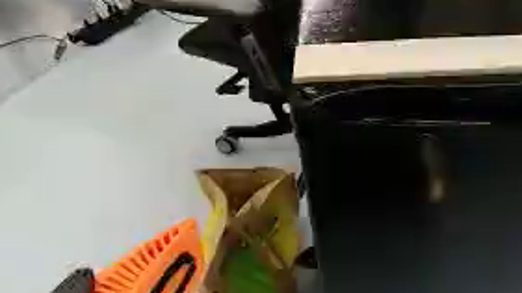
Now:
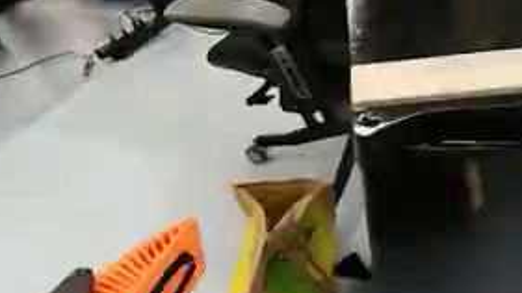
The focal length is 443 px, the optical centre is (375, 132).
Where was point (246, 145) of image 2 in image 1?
[216, 135]
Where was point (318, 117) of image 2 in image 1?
[286, 109]
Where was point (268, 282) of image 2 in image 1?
[226, 268]
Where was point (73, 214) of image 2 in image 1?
[35, 196]
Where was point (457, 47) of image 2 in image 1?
[406, 33]
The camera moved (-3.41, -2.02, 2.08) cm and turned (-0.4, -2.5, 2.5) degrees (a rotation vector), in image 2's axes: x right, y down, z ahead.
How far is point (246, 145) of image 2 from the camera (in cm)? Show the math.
Match in image 1: (216, 135)
Lens distortion: small
With the camera's turn undone = (216, 135) rotated by (0.4, 2.5, -2.5) degrees = (238, 138)
Parallax in x = 238 - 246 = -8 px, too small to triangulate
Depth by eye ≈ 146.7 cm
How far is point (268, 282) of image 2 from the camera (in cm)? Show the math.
Match in image 1: (226, 268)
Lens distortion: small
With the camera's turn undone = (226, 268) rotated by (0.4, 2.5, -2.5) degrees = (253, 269)
Parallax in x = 253 - 268 = -15 px
Pixels from centre = 253 - 375 = -122 px
Depth = (focal length * move right - pixels from centre * move ahead) / parallax = (443 * (-3.41) - (-122) * 2.08) / (-15) = (-1510.63 - (-253.76)) / (-15) = -1256.87 / (-15) = 83.8 cm
